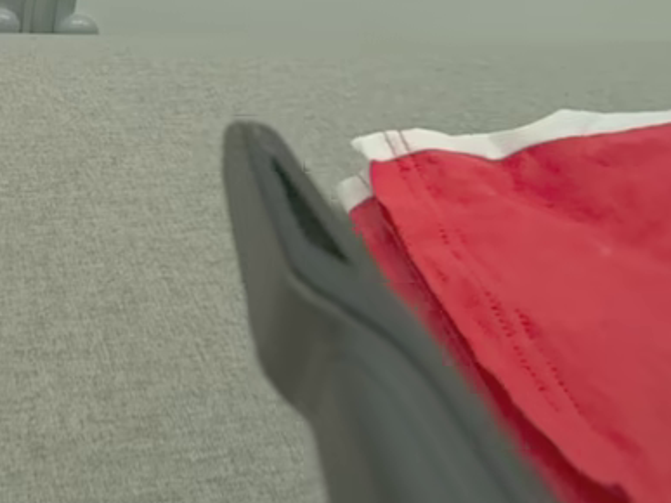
Prompt: Which one is farther, camera-wise: the spot at (160, 200) or the spot at (581, 413)?
A. the spot at (581, 413) B. the spot at (160, 200)
Response: B

Prompt: Which one is farther, camera-wise: the spot at (616, 354) or the spot at (647, 108)?
A. the spot at (647, 108) B. the spot at (616, 354)
Response: A

Prompt: Which one is farther, camera-wise: the spot at (373, 146) or the spot at (89, 274)?
A. the spot at (89, 274) B. the spot at (373, 146)
Response: B

Prompt: Find the distance between the spot at (299, 384) and the camera.
A. 13 cm B. 9 cm C. 18 cm D. 6 cm
Response: B

Prompt: Give the 3D distance separating the spot at (160, 200) and the spot at (581, 413).
A. 14 cm B. 30 cm
Response: A

